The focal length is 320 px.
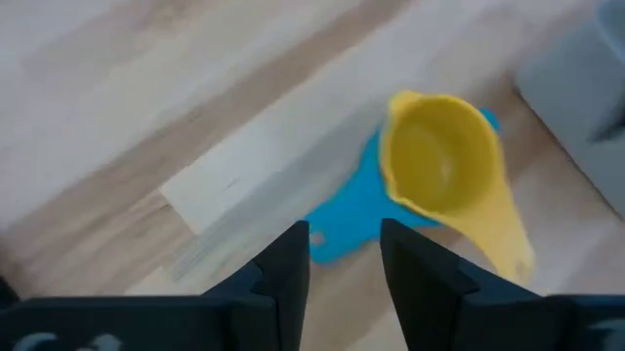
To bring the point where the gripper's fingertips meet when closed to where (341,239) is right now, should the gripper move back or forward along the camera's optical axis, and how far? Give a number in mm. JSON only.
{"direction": "forward", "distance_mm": 121}

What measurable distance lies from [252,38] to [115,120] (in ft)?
0.39

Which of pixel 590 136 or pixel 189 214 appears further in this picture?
pixel 590 136

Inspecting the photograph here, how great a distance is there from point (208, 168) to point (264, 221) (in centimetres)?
5.6

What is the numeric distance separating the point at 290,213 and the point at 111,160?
0.13 metres

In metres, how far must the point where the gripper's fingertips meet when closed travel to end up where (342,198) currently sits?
0.12

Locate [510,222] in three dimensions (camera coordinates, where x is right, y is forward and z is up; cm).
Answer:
(13.2, 21.2, -3.0)

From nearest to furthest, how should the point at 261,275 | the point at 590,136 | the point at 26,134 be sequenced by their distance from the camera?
the point at 261,275, the point at 26,134, the point at 590,136

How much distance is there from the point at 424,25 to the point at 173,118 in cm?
22.4

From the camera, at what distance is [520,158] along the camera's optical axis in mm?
271

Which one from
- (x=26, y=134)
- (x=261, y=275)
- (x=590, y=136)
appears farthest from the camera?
(x=590, y=136)

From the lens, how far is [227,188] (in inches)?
9.03

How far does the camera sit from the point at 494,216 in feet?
0.69

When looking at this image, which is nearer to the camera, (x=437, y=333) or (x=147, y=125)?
(x=437, y=333)

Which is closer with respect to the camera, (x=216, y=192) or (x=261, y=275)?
(x=261, y=275)

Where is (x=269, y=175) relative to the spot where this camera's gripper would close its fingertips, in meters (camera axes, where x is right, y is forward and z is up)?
(-0.045, 0.126, 0.022)

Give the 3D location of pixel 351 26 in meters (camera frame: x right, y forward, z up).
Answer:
(0.030, 0.265, 0.128)

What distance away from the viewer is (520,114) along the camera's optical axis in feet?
0.91

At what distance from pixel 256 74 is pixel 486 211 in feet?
0.64

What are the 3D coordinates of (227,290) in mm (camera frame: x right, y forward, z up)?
(-17, 61, -22)

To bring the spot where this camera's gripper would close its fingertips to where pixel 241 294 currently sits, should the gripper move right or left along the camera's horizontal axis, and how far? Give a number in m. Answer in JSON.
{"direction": "left", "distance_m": 0.024}

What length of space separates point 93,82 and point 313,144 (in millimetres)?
166

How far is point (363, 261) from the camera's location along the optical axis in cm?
23.7

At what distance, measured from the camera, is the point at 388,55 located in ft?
0.87

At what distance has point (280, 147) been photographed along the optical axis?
24.0cm

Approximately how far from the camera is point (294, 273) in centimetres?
7.2

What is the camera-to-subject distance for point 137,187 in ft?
0.72
